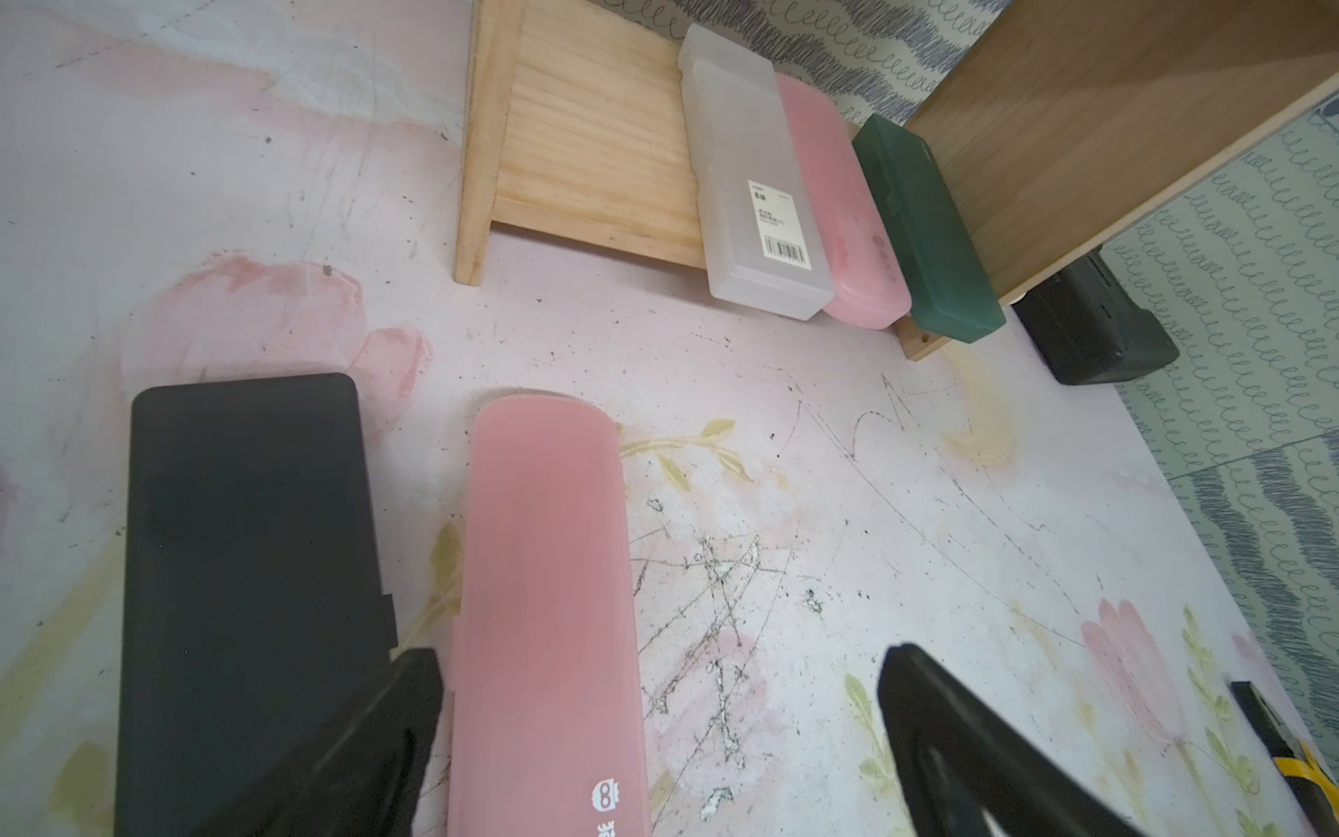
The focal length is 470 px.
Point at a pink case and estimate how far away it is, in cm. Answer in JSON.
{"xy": [546, 681], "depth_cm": 19.0}
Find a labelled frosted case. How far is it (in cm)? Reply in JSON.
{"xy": [760, 231], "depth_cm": 25.8}
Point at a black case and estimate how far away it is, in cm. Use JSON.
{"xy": [1104, 341], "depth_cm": 50.8}
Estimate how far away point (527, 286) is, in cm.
29.1
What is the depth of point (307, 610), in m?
0.162
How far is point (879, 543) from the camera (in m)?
0.323
